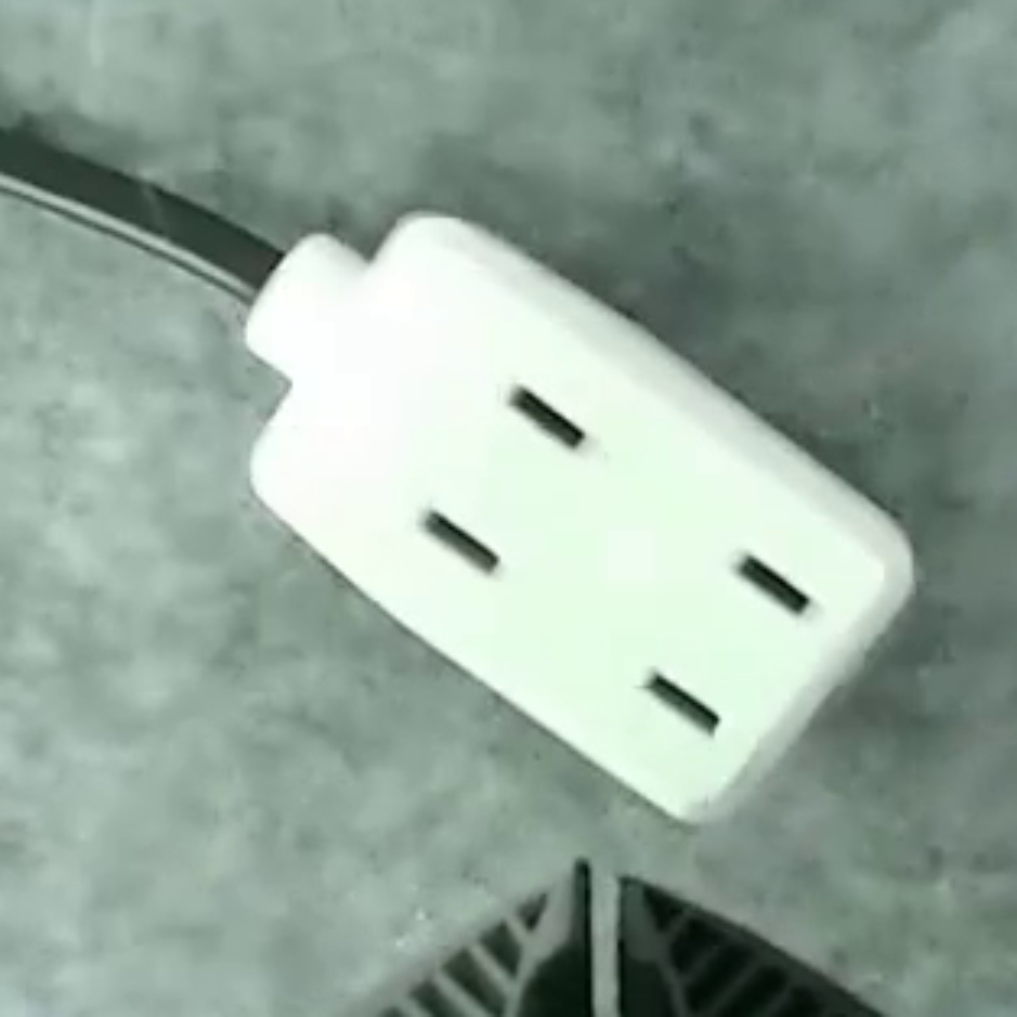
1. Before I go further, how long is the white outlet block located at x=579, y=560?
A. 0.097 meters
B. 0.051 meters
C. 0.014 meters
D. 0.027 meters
B
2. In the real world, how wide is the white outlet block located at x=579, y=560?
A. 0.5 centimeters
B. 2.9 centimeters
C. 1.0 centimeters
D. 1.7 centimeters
B
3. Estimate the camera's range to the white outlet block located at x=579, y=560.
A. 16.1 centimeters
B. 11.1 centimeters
B
